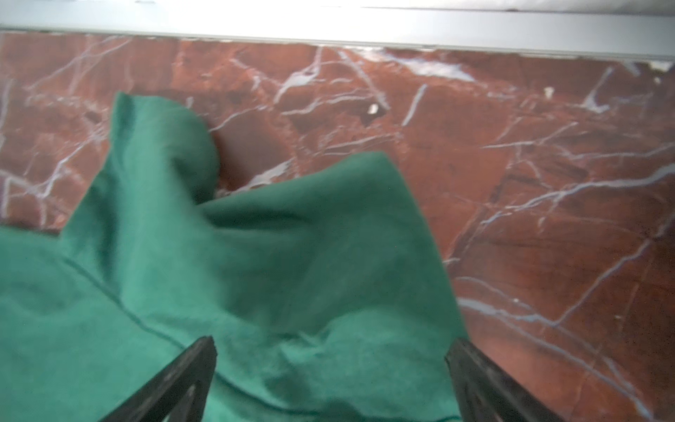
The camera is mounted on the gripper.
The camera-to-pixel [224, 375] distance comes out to 11.7cm.
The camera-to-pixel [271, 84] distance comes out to 12.9cm.
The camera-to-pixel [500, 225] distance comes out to 11.0cm.
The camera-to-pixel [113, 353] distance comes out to 13.5cm.
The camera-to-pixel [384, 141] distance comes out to 12.0cm.
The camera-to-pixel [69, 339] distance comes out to 13.9cm.
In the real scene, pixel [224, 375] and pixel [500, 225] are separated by 14.9cm, point to point.
